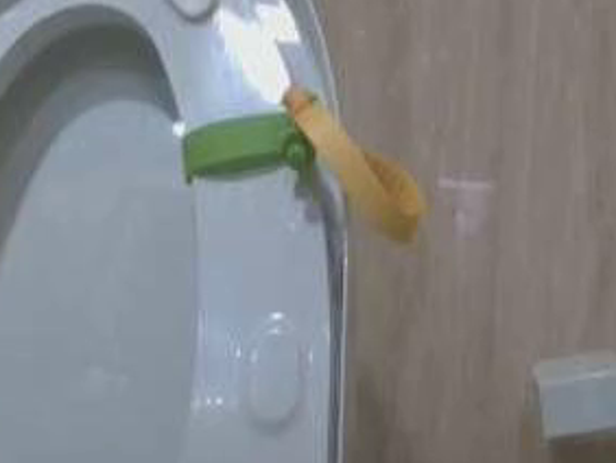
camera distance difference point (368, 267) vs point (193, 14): 24.0 centimetres
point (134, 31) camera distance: 50.2 centimetres
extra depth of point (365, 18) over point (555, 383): 18.4 centimetres
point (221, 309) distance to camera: 39.4 centimetres
